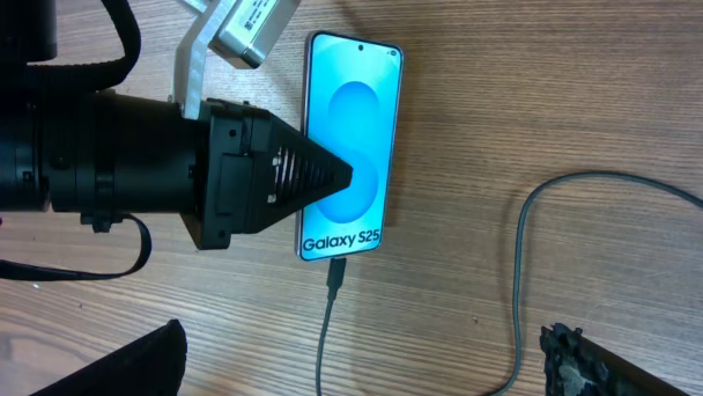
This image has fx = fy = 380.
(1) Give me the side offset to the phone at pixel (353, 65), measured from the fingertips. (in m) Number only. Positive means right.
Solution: -0.009
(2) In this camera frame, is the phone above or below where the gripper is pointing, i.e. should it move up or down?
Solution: up
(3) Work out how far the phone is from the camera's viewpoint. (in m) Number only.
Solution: 0.232
